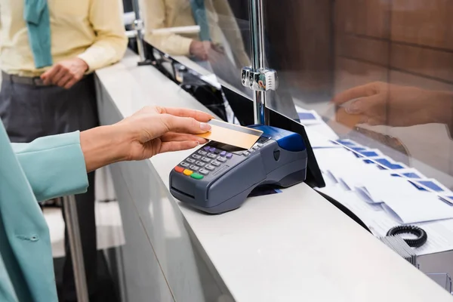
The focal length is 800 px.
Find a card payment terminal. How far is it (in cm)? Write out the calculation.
Location: (238, 170)
Opposite edges: (170, 191), (306, 149)
Apparent size = sqrt((306 - 170)^2 + (191 - 149)^2) = 142 px
Physical size ≈ 18.0 cm
Distance = focal length * physical size / apparent size = 800 * 18.0 / 142 = 101.4 cm
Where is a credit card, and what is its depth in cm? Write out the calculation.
Location: (232, 134)
Opposite edges: (197, 134), (258, 138)
Apparent size = sqrt((258 - 197)^2 + (138 - 134)^2) = 61 px
Physical size ≈ 8.1 cm
Distance = focal length * physical size / apparent size = 800 * 8.1 / 61 = 106.2 cm
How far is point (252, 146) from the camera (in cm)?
101.8
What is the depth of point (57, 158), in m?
1.046
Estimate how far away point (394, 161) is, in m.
0.945
